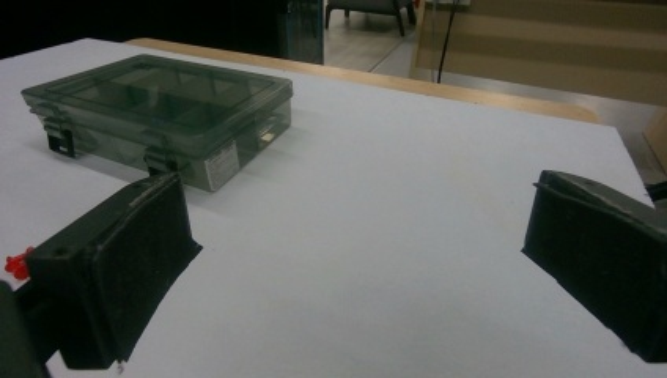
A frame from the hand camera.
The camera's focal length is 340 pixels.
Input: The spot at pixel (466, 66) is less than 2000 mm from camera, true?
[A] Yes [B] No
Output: [A] Yes
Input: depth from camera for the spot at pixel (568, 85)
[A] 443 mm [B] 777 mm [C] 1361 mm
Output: [C] 1361 mm
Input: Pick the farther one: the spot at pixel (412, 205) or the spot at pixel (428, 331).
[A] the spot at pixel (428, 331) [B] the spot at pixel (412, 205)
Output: [B] the spot at pixel (412, 205)
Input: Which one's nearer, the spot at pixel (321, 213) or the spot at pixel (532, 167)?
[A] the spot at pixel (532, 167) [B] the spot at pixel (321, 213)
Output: [B] the spot at pixel (321, 213)
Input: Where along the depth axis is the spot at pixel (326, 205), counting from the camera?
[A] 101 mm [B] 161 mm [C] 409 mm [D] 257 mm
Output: [D] 257 mm
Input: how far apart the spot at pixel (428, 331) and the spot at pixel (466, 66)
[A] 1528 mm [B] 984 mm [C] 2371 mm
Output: [A] 1528 mm
